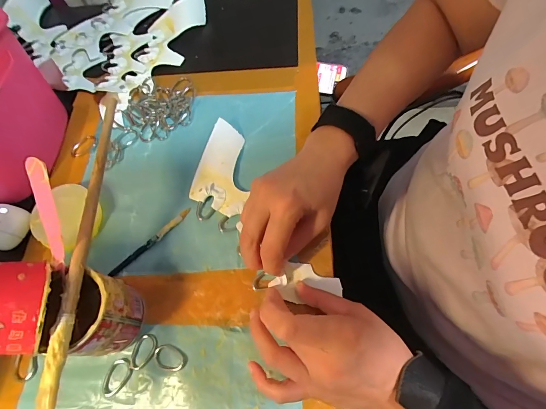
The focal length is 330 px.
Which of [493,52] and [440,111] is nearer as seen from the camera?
[493,52]

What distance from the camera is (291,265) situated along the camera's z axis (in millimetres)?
314

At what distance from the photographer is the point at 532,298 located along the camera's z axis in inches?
7.33

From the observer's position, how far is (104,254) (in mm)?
334

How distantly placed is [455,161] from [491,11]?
0.170 meters

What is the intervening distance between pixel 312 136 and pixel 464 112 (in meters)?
0.134

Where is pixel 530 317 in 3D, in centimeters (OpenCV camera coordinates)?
(14.9, 6.5, 18.9)

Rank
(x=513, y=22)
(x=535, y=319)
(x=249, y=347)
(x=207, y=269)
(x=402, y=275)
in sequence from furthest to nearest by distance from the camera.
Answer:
1. (x=402, y=275)
2. (x=207, y=269)
3. (x=249, y=347)
4. (x=513, y=22)
5. (x=535, y=319)

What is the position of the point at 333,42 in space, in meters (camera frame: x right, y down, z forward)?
(0.209, -0.560, 1.130)

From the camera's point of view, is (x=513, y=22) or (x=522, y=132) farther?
(x=513, y=22)

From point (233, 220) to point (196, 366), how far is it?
138 mm

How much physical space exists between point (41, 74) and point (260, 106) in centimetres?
25.2

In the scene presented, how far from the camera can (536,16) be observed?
0.664 feet

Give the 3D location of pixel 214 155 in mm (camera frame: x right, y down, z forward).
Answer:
(-66, -55, 367)

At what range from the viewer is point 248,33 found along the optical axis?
532 millimetres

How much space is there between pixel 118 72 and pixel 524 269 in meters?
0.489

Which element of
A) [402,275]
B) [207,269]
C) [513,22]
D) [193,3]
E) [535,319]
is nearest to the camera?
[535,319]

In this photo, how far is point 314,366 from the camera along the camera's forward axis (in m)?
0.232

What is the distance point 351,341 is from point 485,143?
161 mm

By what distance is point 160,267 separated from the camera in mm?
323

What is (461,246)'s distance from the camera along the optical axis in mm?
270

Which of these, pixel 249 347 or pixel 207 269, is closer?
pixel 249 347

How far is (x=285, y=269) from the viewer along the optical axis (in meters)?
0.312
